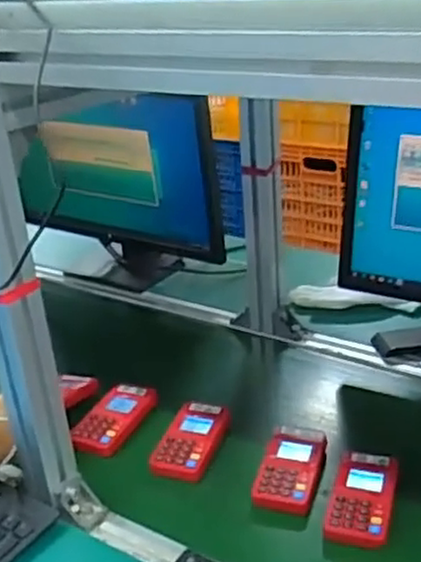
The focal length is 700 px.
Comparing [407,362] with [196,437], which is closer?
[196,437]

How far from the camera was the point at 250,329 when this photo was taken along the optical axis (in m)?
1.060

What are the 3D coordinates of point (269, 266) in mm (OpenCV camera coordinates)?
(85, -20, 1011)

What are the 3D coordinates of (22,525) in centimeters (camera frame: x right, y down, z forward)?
(-18.9, 24.6, 69.6)

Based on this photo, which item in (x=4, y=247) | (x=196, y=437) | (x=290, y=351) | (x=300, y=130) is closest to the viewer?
(x=4, y=247)

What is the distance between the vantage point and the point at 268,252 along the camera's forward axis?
1002 mm

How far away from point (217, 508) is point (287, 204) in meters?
1.249

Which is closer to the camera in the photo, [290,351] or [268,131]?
[268,131]

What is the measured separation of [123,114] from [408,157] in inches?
17.39

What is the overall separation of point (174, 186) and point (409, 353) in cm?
44.9

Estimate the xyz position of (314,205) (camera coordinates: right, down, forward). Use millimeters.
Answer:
(289, -208, 1941)

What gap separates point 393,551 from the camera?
2.554 feet

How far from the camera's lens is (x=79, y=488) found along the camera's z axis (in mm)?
730

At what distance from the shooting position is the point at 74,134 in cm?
112.6

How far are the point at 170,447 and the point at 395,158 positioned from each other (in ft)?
1.516

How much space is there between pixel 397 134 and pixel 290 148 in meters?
1.028

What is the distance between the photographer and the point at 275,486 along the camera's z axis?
72.4cm

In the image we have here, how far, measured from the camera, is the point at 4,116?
585 millimetres

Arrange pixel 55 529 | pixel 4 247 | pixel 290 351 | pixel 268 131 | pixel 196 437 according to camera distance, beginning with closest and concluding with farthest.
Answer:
pixel 4 247 → pixel 55 529 → pixel 196 437 → pixel 268 131 → pixel 290 351

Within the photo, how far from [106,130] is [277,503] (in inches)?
25.91

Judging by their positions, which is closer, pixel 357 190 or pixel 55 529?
pixel 55 529

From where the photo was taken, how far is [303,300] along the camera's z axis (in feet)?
3.661

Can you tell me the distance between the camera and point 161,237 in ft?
3.936
